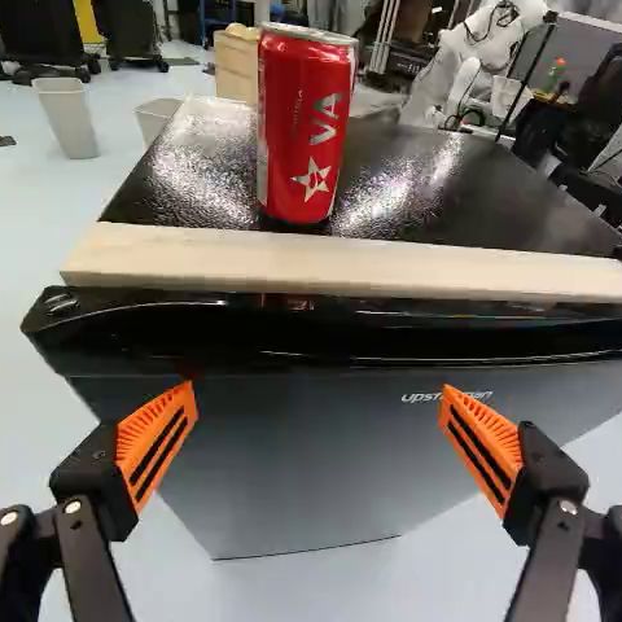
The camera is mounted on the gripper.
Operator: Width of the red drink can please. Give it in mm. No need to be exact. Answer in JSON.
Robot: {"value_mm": 54}
